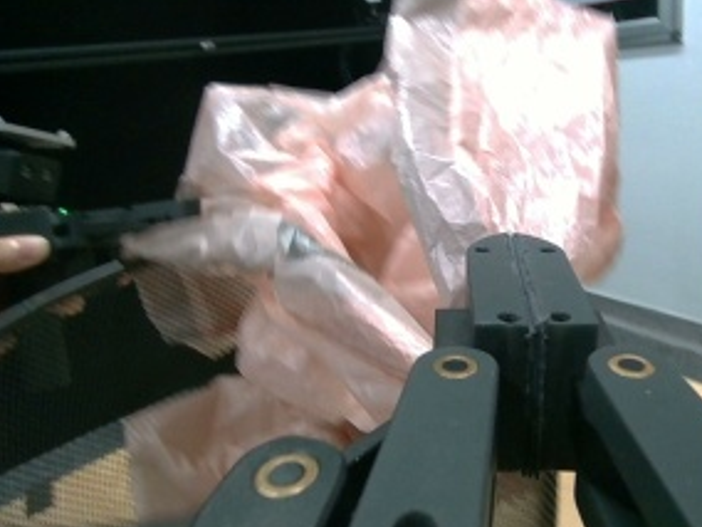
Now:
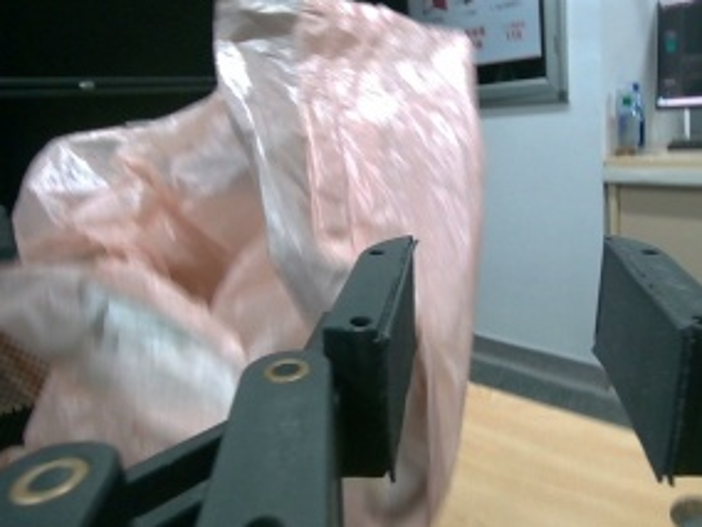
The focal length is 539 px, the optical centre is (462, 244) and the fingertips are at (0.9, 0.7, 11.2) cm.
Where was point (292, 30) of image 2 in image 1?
[458, 7]
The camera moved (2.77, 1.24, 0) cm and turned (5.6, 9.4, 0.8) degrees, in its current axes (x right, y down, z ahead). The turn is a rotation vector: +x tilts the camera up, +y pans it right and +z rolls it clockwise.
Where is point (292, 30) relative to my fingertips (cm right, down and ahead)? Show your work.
Same point in image 1: (458, 7)
Lens distortion: small
With the camera's turn undone = (458, 7) rotated by (-5.6, -9.4, -0.8) degrees = (368, 65)
Parallax in x = 368 − 292 = 76 px
Pixels from centre = 368 − 462 = -94 px
Depth = (focal length × move right − pixels from centre × move ahead) / parallax = (539 × 2.77 − (-94) × 0) / 76 = (1493.03 − 0) / 76 = 1493.03 / 76 = 19.6 cm
Right of the camera = (x − centre x) × depth / focal length = (292 − 462) × 19.6 / 539 = -6.2 cm
Down from the camera = (y − centre y) × depth / focal length = (30 − 244) × 19.6 / 539 = -7.8 cm
From the fingertips = (right, down, depth) − fingertips = (-6.2, -7.8, 19.6) − (0.9, 0.7, 11.2) = (-7.1, -8.5, 8.4) cm
Between the fingers? no
